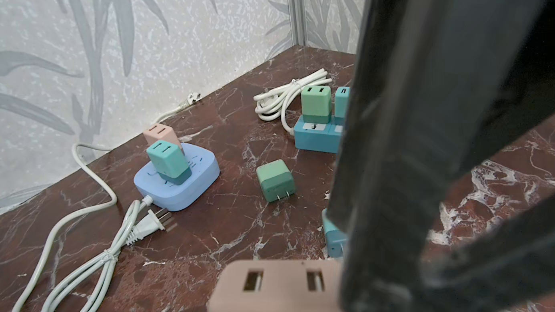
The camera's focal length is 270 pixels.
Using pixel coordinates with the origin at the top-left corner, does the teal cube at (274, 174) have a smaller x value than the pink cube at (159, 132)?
no
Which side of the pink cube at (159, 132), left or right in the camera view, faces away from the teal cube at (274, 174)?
left
